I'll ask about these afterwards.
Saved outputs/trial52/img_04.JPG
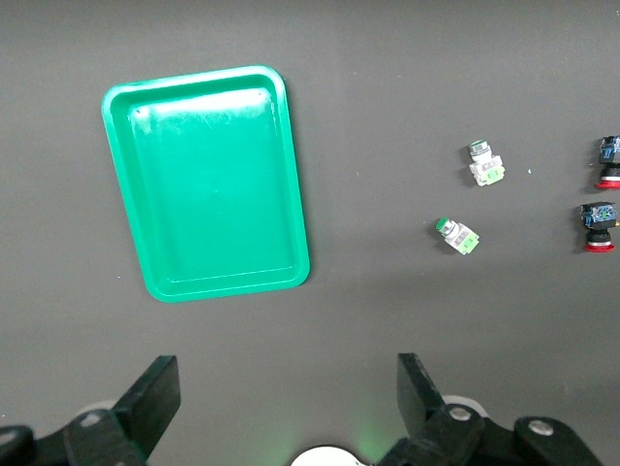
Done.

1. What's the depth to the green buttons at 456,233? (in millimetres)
580 mm
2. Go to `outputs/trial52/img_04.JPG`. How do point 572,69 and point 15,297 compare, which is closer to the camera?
point 572,69
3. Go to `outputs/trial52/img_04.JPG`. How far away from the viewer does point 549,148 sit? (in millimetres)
571 mm
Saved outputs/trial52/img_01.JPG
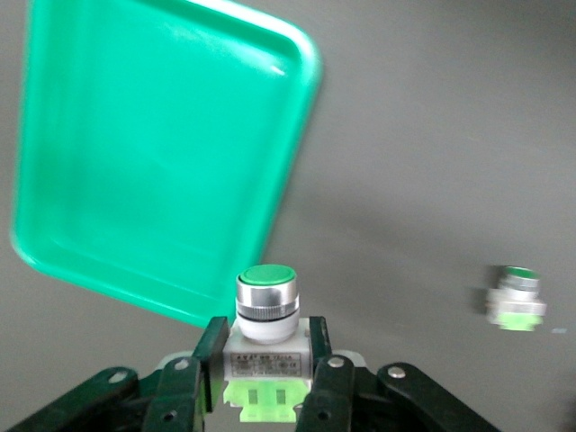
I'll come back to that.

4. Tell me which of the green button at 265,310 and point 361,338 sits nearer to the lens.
the green button at 265,310
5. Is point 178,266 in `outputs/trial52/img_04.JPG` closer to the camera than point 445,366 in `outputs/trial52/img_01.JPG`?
no
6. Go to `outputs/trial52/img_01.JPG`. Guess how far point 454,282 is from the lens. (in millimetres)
392 mm
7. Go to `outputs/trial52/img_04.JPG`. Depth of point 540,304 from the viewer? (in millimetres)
636 mm
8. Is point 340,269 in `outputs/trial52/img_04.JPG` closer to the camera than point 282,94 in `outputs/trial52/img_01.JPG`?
no
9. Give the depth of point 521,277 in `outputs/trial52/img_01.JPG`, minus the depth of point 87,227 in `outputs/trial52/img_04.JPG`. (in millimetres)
-241 mm
